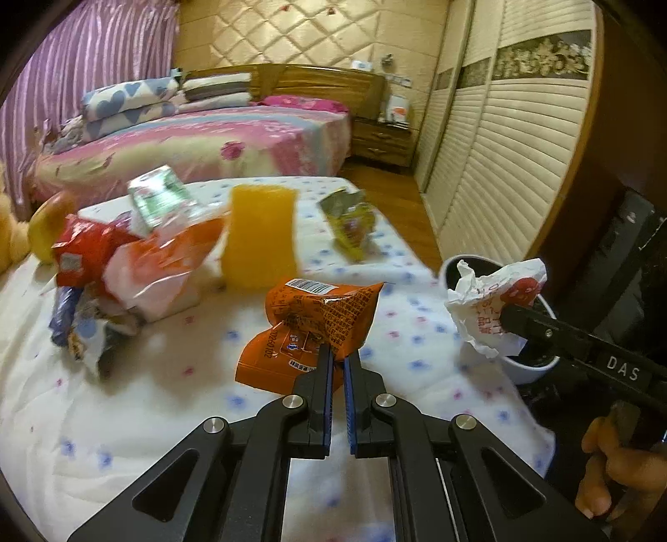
between the yellow-green foil wrapper near x=350, y=221 and the orange snack wrapper near x=321, y=321 which is further from camera

The yellow-green foil wrapper, by depth.

between the green carton near x=161, y=200 and the pink floral cover near x=217, y=141 which is further from camera

The pink floral cover, by depth.

between the white dotted bedspread near x=167, y=417 and the surface at x=195, y=125 which is further from camera

The surface at x=195, y=125, by depth.

between the upright orange-yellow block near x=261, y=237 and the surface at x=371, y=298 which is further from camera

The upright orange-yellow block near x=261, y=237, by depth.

between the surface at x=235, y=303 and the surface at x=531, y=128 which is further from camera

The surface at x=531, y=128, by depth.

between the surface at x=501, y=91 and the surface at x=205, y=227 which is further from camera

The surface at x=501, y=91, by depth.

distance camera the surface at x=216, y=388
In inches, please.

Estimated at 5.3 inches.

